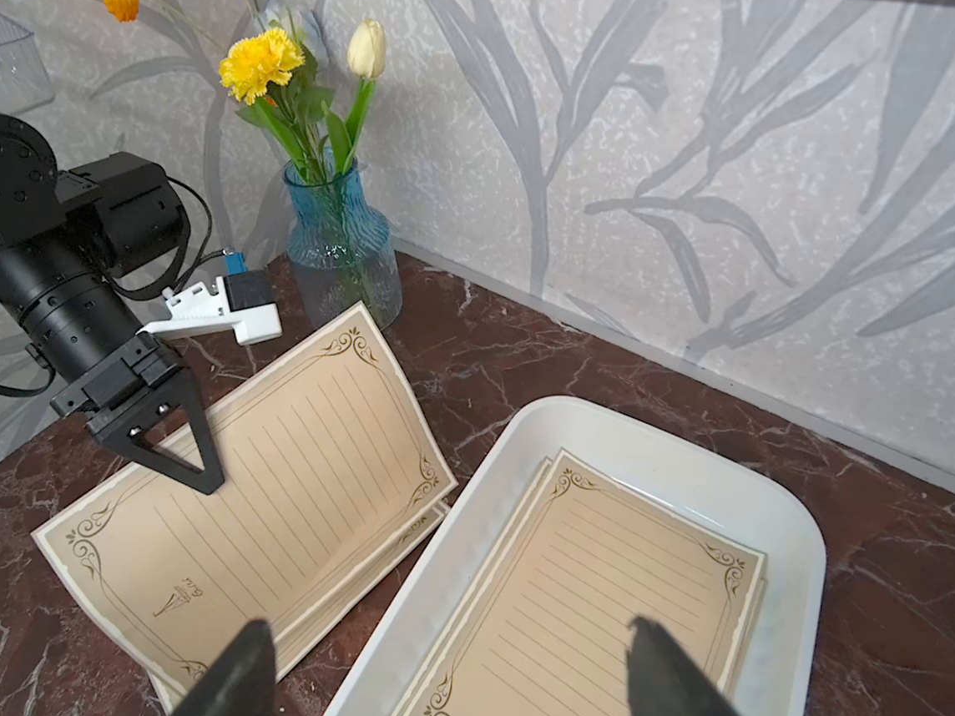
> Range to the paper near x=179, y=562? Report lengths in mm. Format: JSON
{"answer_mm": 398}
> How much lateral travel brings the tool tip in line with the paper near x=179, y=562? Report lengths in mm. Format: JSON Use signs: + is left.
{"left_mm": 192}
